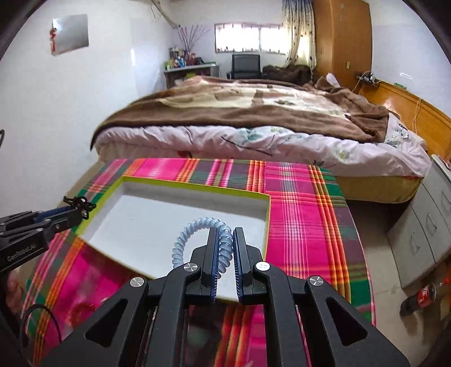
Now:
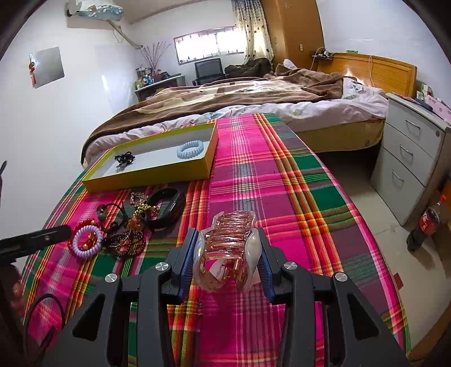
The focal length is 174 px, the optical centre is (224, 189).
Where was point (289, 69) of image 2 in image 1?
[332, 86]
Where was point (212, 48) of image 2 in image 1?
[254, 43]
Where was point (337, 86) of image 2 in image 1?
[382, 124]
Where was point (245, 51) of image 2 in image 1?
[287, 54]
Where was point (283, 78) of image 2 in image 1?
[325, 95]
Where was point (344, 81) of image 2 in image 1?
[389, 118]
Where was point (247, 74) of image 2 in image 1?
[285, 79]
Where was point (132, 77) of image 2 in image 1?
[163, 56]
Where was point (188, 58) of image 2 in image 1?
[226, 48]
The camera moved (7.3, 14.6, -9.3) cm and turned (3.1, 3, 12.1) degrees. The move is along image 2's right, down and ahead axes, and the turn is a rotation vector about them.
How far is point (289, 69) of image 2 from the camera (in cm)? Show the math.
Match in image 1: (332, 86)
Lens distortion: too large to triangulate
Depth ~ 156.1 cm
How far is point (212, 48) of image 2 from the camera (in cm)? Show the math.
Match in image 1: (254, 43)
Lens distortion: too large to triangulate
Depth ~ 217.6 cm
